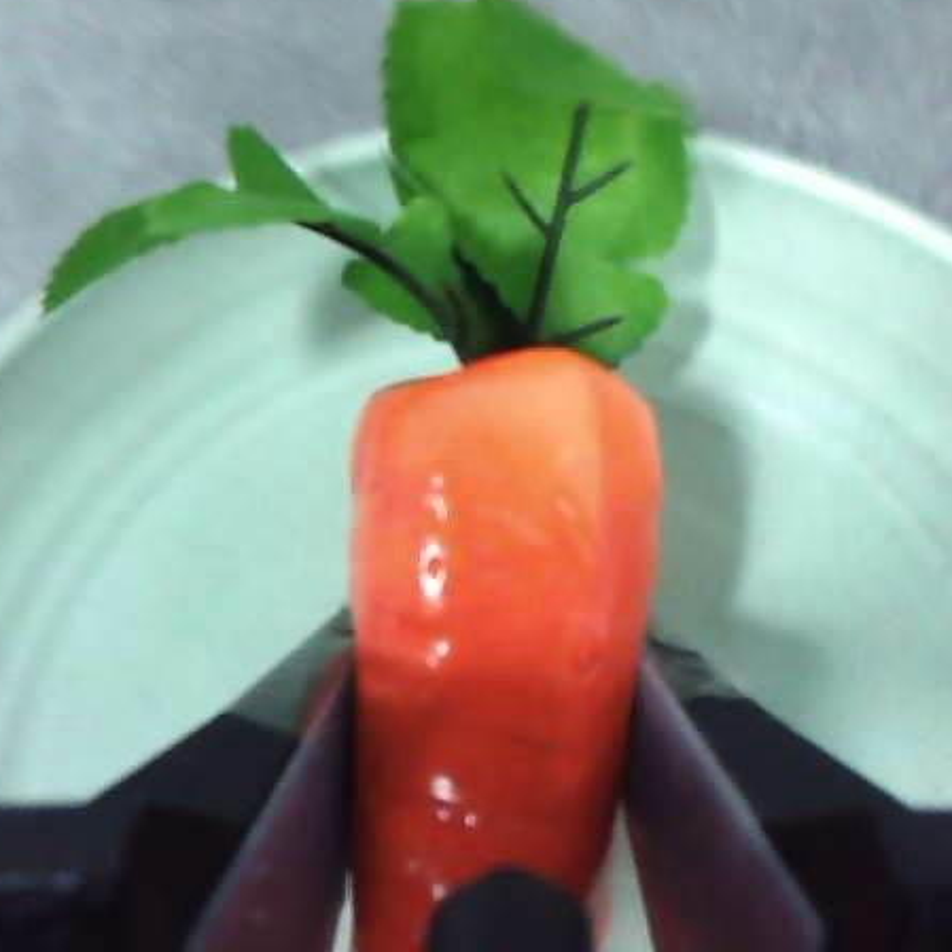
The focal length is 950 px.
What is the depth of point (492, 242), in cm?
12.5
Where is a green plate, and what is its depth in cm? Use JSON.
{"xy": [912, 463], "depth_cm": 13.7}
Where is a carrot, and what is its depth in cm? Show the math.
Position in the image: (507, 473)
Opposite edges: (357, 649), (639, 649)
Size in pixels = 639 - 357 = 282 px
Physical size ≈ 3.1 cm
Depth = focal length * physical size / size in pixels = 950 * 3.1 / 282 = 10.4 cm
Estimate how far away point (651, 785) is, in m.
0.106
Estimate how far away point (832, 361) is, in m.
0.138
